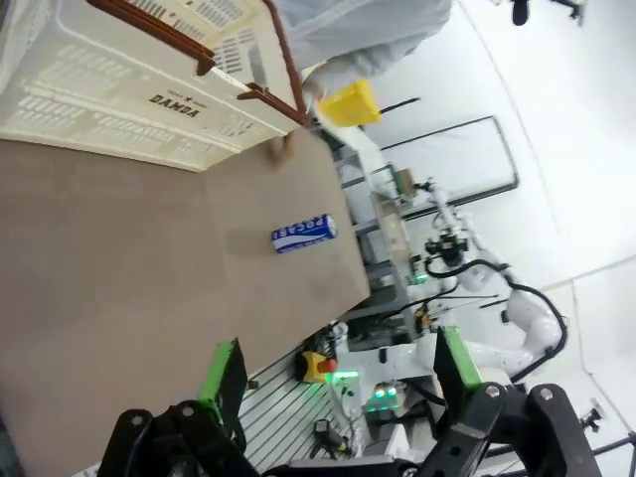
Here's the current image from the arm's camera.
Operator: If the camera turned toward the basket at (120, 79) and badly overshot, from which edge of the view would the basket at (120, 79) leave, right or left?
a) left b) right
Robot: b) right
Operator: From the viewpoint of someone looking back toward the camera, is the basket at (120, 79) on their right or left?
a) left b) right
Robot: b) right
